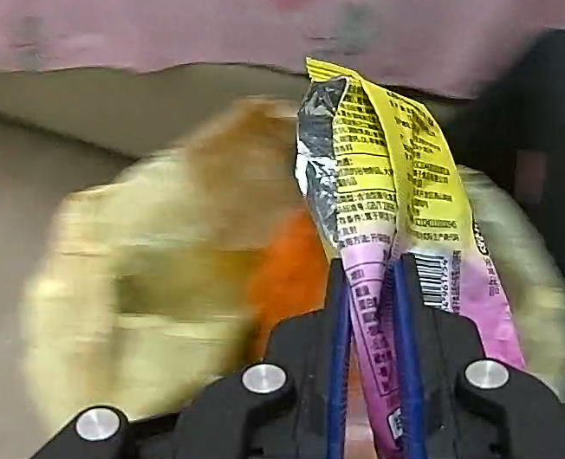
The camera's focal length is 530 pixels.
Question: Say whether point (130, 341) sits closer to the lens than point (148, 58) does.
A) Yes B) No
Answer: A

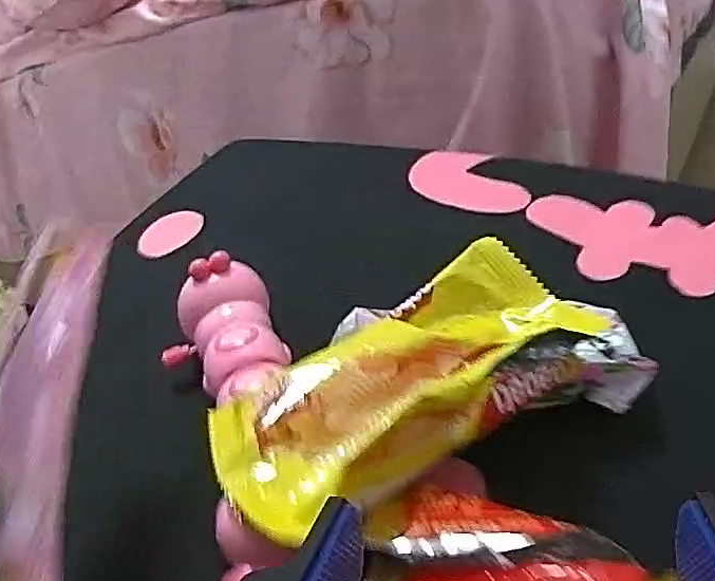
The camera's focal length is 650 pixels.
Question: Say whether point (78, 14) sits closer to the lens than point (545, 245) does.
A) No B) Yes
Answer: A

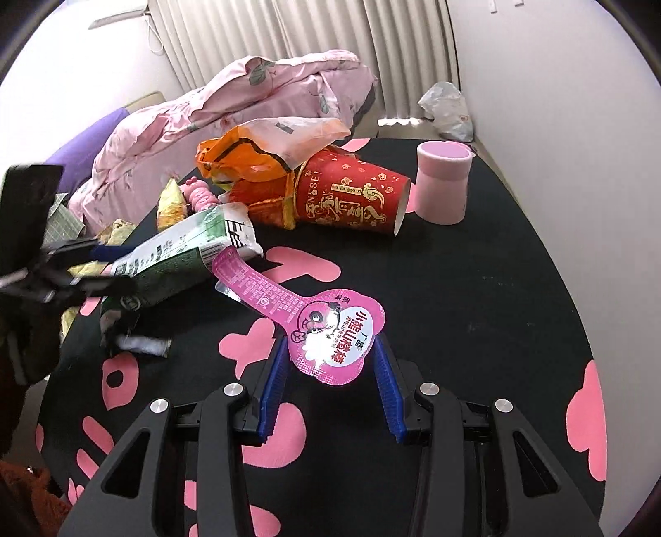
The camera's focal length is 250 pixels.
Question: Say whether point (433, 280) sits closer to the lens than point (318, 415) does.
A) Yes B) No
Answer: B

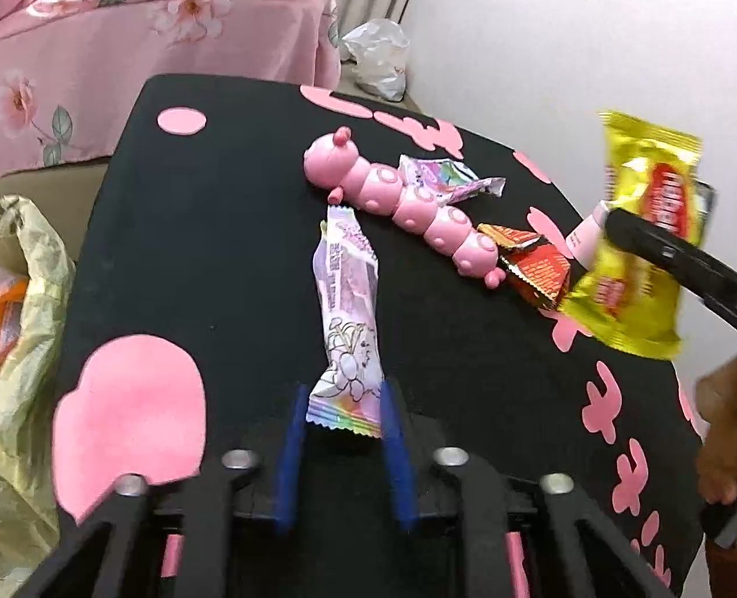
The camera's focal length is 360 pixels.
Question: Say whether point (547, 137) sits closer to the lens than point (462, 114) does.
A) Yes B) No
Answer: A

